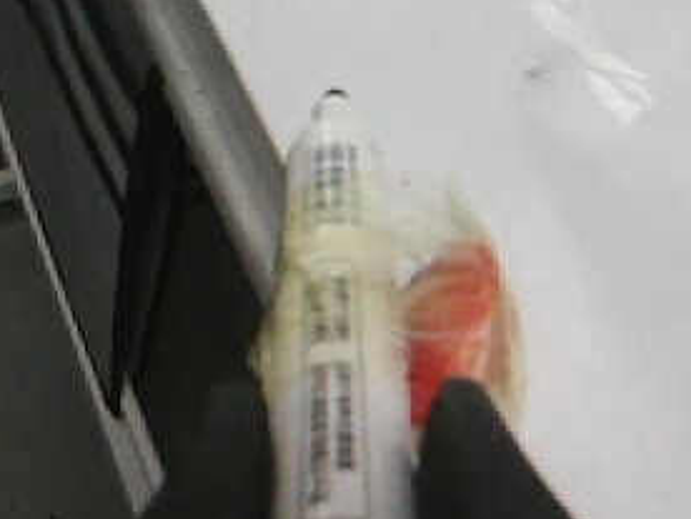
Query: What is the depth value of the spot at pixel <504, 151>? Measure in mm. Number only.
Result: 284
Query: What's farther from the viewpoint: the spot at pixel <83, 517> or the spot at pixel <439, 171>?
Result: spot at pixel <83, 517>
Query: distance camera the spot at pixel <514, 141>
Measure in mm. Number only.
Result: 283
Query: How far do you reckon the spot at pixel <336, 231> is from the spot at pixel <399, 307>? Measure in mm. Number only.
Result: 12
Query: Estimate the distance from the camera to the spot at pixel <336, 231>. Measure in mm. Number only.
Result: 142
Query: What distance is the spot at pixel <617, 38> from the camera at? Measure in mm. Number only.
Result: 273
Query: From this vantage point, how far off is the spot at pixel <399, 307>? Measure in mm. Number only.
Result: 139
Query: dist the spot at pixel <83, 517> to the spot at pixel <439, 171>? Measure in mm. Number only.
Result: 961
